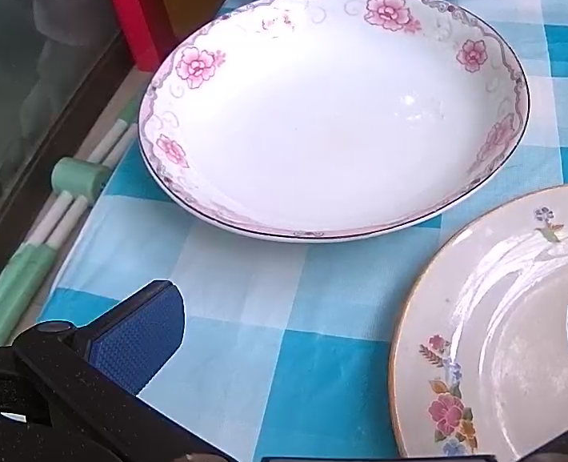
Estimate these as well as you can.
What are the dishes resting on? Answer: a checked tablecloth
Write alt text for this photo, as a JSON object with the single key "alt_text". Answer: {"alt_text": "Two floral-patterned dishes on a blue and white checked tablecloth, with part of a black gripper in the foreground"}
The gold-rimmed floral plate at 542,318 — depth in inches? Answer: 8.3 inches
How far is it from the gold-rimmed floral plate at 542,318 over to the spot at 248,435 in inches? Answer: 4.6 inches
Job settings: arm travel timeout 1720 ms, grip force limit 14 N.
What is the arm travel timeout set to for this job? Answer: 1720 ms
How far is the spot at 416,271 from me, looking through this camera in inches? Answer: 9.5 inches
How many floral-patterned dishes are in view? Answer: two
